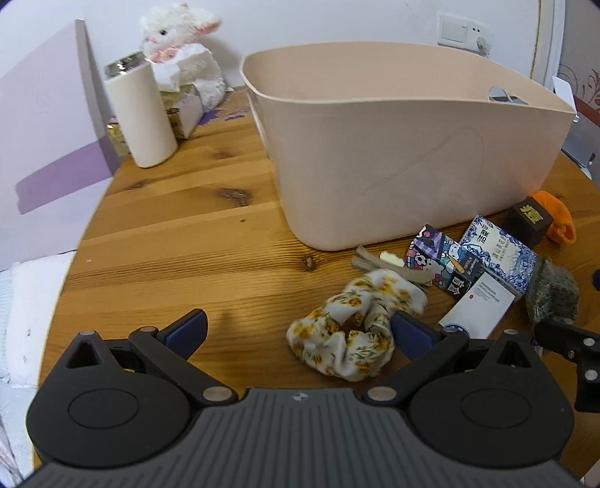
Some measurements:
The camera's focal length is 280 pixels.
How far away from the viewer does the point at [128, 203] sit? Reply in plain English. The range from the camera to the point at [128, 203] is 0.274 m.
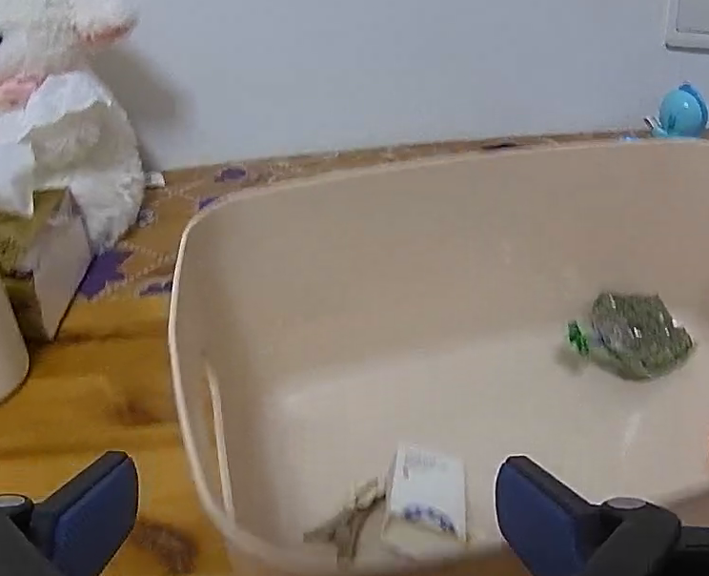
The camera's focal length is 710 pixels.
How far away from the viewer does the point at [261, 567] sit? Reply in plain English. The range from the camera to the point at [261, 567] is 0.159 m.
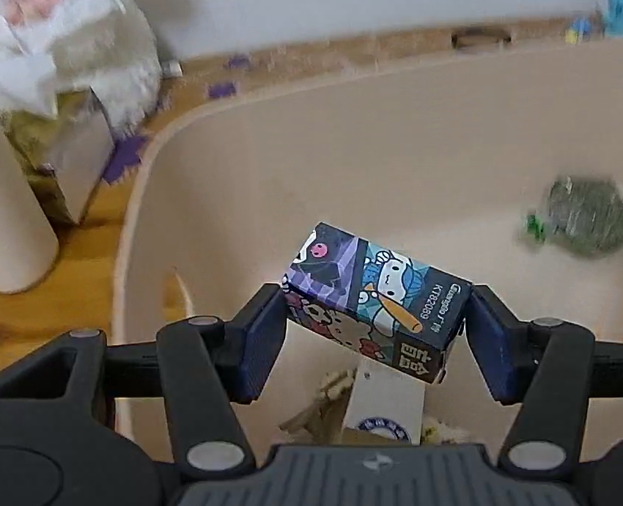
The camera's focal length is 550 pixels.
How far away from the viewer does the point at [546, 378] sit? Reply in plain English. The range from the camera to the point at [546, 378] is 0.081 m.
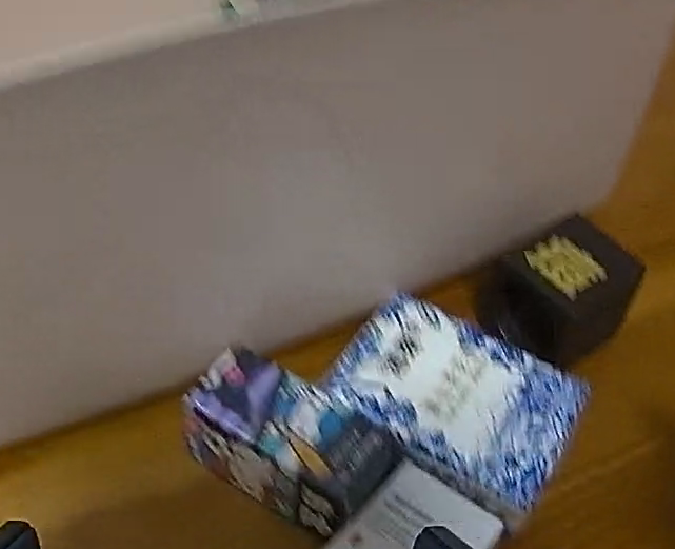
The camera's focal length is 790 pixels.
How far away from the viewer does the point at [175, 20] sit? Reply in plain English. The range from the camera to the point at [175, 20] is 0.339 m.
